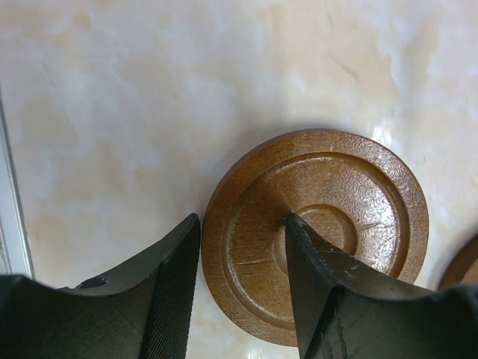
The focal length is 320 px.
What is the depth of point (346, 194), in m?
0.147
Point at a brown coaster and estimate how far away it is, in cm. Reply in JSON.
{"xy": [321, 173], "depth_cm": 14.3}
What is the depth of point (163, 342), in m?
0.075
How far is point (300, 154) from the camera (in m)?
0.138
